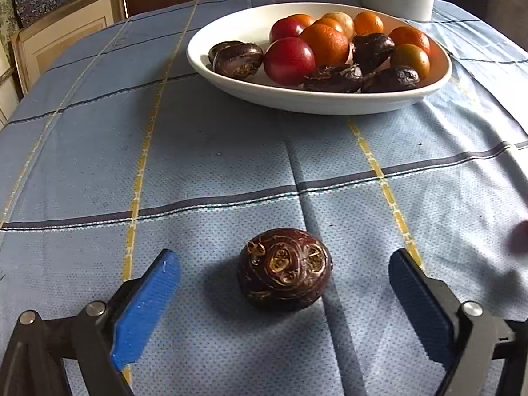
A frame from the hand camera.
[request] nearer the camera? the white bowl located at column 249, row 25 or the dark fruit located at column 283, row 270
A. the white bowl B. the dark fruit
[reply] B.
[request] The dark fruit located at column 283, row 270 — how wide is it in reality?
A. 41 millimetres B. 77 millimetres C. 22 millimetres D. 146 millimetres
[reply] A.
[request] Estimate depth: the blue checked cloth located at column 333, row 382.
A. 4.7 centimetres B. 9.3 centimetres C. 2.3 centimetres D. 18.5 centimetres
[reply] B.
